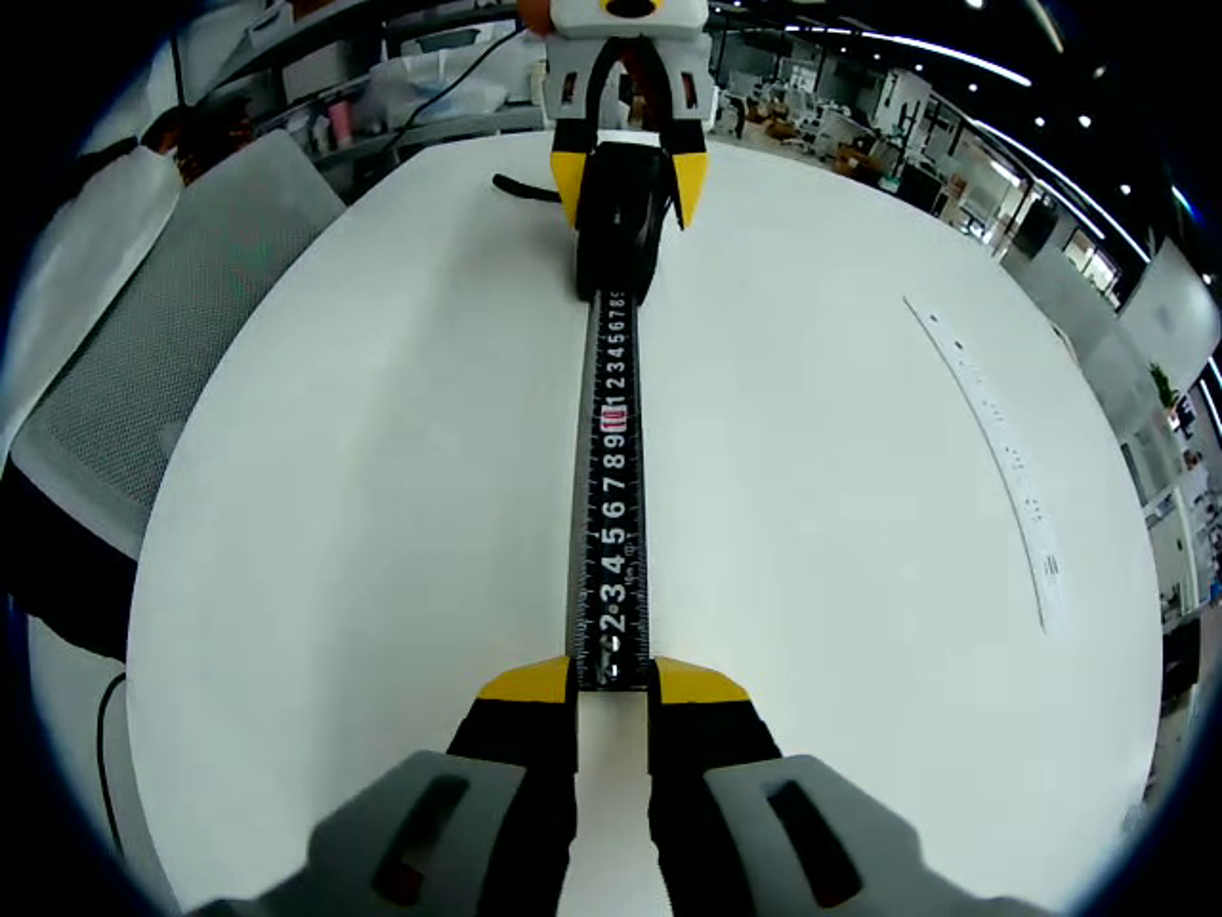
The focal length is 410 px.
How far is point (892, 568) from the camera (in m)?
0.153
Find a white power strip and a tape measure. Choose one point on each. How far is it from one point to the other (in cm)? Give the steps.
White power strip: at (961, 371), depth ≈ 23.7 cm
Tape measure: at (608, 629), depth ≈ 11.8 cm
Gap across the image ≈ 31.5 cm
Depth gap = 23.7 - 11.8 = 11.9 cm
Straight-line distance = √(gap across the image² + depth gap²) = √(31.5² + 11.9²) = 33.7 cm
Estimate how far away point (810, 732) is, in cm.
11.8
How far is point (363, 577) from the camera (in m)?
0.135
